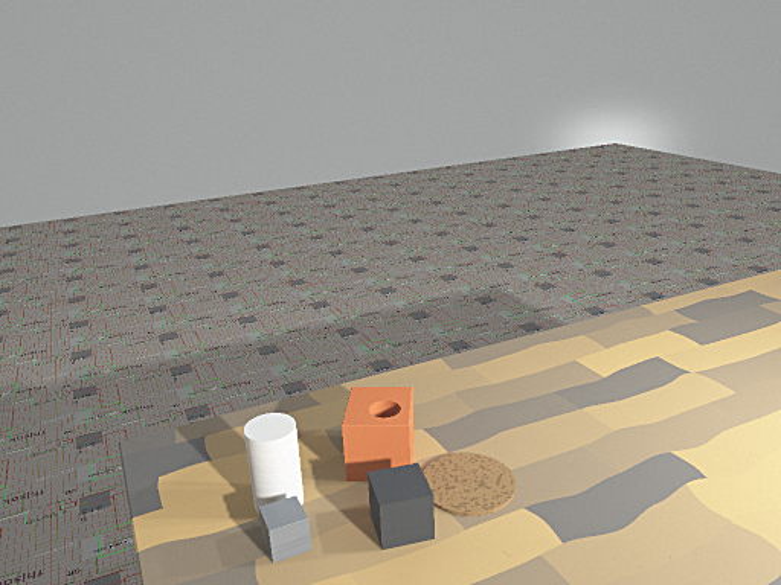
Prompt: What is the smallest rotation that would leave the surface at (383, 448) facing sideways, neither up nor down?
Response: approx. 0 deg

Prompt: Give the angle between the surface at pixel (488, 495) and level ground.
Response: approx. 0 deg

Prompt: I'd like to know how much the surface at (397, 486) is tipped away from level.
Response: approx. 0 deg

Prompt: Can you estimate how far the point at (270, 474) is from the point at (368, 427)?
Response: approx. 99 mm

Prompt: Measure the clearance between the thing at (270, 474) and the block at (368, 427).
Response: approx. 44 mm

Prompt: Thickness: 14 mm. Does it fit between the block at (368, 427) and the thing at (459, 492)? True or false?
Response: false

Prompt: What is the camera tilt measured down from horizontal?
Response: approx. 22 deg

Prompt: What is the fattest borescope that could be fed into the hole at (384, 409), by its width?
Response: approx. 32 mm

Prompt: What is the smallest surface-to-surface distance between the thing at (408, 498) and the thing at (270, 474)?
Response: approx. 66 mm

